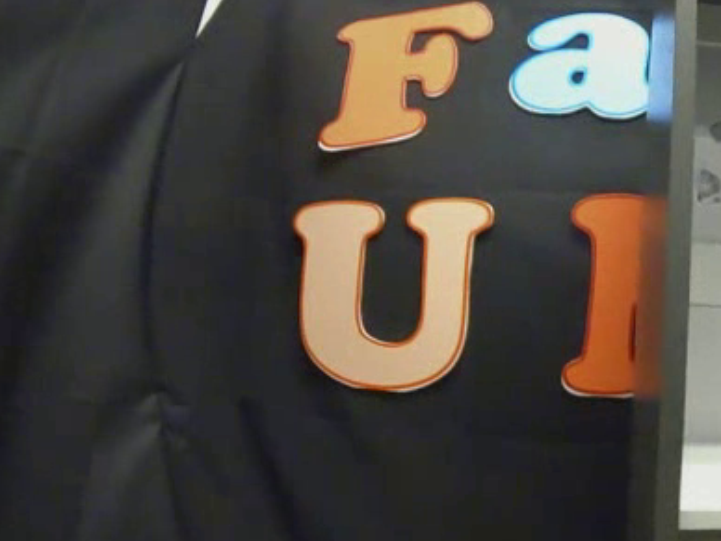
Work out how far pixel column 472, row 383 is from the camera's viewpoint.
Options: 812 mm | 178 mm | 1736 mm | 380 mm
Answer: 812 mm
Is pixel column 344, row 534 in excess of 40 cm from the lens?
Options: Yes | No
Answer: Yes
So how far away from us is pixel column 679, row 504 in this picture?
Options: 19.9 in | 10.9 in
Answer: 10.9 in
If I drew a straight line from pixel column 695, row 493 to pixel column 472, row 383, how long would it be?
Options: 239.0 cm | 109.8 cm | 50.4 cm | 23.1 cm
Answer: 50.4 cm
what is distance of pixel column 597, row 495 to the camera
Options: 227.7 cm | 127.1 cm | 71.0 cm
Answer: 71.0 cm
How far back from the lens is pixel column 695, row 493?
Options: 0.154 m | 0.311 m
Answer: 0.311 m
